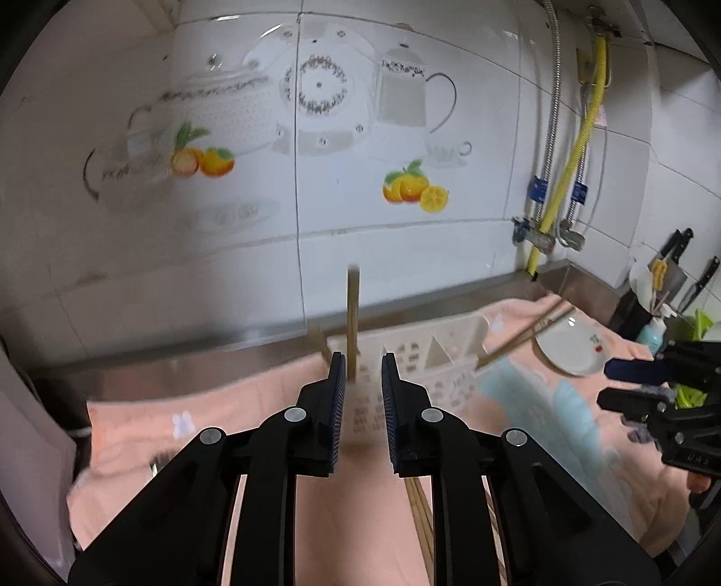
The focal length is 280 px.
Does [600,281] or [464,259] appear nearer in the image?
[464,259]

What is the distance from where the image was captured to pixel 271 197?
0.257 metres

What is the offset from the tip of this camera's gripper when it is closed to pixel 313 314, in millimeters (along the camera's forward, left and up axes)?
(221, 62, 5)

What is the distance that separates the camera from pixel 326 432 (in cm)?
7.5

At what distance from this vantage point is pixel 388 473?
10.88 inches

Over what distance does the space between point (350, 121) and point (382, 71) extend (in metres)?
0.071

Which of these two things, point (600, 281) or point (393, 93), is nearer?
point (393, 93)

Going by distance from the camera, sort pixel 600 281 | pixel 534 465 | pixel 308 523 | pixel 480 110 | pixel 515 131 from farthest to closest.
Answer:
pixel 600 281
pixel 515 131
pixel 480 110
pixel 308 523
pixel 534 465

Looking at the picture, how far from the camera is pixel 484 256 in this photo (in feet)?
1.416

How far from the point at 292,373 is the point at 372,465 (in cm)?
15.1

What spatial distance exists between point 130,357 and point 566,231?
0.758 meters

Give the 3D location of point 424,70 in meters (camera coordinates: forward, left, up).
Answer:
(0.238, -0.071, 0.253)

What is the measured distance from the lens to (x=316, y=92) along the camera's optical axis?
0.712ft

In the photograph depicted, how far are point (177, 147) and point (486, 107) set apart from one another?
37.4cm

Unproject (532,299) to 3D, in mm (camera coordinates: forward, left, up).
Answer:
(522, -367, -19)

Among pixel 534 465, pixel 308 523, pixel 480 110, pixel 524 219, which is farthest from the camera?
pixel 524 219

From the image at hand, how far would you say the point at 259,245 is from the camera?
27.7 cm

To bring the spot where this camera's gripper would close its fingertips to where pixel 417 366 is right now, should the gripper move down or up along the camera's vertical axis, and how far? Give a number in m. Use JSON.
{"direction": "down", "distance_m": 0.058}

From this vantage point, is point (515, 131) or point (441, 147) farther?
point (515, 131)

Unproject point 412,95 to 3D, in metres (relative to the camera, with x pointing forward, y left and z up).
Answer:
(0.252, -0.056, 0.220)

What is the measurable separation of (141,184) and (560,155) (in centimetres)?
64.7

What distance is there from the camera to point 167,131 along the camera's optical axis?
0.177m

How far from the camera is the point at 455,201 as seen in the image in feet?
1.153

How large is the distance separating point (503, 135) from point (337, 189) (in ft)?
0.871

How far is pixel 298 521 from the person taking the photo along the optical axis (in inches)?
8.52

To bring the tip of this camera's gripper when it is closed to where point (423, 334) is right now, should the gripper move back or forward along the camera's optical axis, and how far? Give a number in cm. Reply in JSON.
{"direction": "forward", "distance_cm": 17.8}

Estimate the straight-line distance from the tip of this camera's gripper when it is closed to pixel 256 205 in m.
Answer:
0.203
